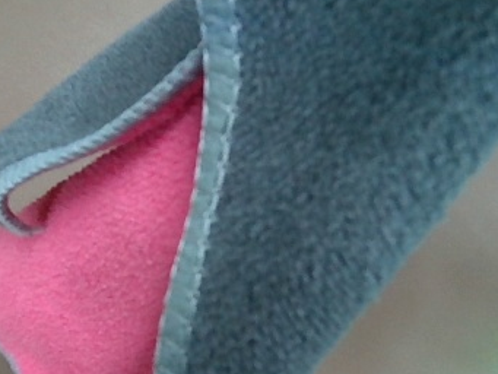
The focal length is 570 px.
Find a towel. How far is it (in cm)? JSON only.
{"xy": [295, 119], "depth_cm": 11.2}
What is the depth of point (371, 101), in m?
0.107
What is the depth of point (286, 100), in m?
0.111
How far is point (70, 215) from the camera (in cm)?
15.4
